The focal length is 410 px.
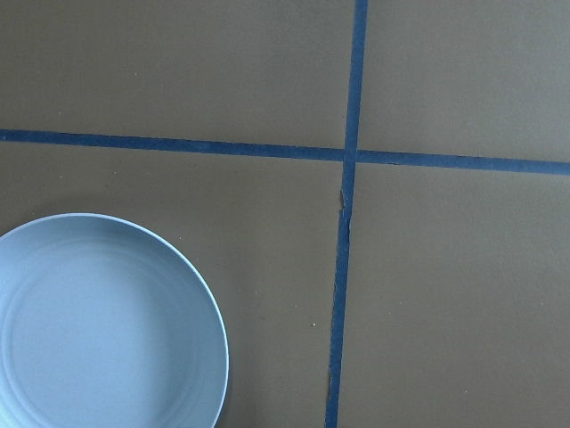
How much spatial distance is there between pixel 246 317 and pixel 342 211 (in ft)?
0.388

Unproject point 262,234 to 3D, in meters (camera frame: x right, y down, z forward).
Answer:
(-0.020, 0.018, 0.338)

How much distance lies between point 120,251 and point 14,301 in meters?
0.096

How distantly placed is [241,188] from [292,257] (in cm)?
7.0

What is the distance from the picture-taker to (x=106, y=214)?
34.1 centimetres

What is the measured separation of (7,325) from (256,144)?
251 mm

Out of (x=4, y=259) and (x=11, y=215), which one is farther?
(x=11, y=215)

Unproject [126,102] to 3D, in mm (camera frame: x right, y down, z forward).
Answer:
(-131, -90, 337)

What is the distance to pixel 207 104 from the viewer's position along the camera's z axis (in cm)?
33.6

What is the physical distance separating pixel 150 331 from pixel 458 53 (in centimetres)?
33.6

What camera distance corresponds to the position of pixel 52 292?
336 millimetres

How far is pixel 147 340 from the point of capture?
338mm

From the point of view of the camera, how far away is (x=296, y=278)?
33.9 cm

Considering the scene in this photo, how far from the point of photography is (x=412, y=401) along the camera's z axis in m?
0.340

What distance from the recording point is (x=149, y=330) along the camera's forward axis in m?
0.338

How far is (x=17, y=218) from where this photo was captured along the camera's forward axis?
0.343 meters

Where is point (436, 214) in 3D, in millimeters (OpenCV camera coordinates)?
(122, 1, 335)

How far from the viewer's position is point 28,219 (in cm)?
34.3

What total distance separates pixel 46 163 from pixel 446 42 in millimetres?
341
